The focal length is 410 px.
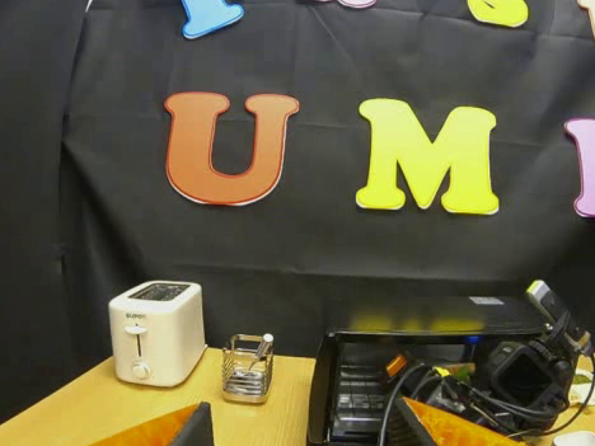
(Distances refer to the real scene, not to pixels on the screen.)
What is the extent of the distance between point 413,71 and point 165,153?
0.617 m

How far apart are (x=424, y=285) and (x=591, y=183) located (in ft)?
1.726

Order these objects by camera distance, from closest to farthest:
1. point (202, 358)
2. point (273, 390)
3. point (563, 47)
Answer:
point (273, 390) → point (202, 358) → point (563, 47)

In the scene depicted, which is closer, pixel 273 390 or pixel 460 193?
pixel 273 390

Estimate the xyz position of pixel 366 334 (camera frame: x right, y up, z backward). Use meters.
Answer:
(0.074, -0.136, -0.415)

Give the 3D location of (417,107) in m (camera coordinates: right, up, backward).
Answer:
(0.278, 0.308, -0.885)

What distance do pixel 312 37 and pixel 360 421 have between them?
0.903 metres

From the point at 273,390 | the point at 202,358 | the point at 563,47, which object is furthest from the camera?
the point at 563,47

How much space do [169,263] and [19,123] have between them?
0.482 metres

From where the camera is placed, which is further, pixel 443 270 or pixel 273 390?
pixel 443 270

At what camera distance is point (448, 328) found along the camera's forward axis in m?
0.428

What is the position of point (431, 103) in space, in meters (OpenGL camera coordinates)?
(0.314, 0.322, -0.884)

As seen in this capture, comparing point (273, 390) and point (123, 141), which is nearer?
point (273, 390)

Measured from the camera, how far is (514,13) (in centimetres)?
85.8

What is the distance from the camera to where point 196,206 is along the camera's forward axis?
862 mm

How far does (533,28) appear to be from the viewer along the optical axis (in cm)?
84.6

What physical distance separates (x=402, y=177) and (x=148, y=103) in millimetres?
612

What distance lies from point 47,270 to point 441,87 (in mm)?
1027

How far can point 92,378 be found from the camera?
0.559 metres

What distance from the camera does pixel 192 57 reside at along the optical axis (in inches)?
34.62

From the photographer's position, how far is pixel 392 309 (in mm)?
519

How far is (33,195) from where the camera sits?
28.77 inches

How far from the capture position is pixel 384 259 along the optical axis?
33.81 inches
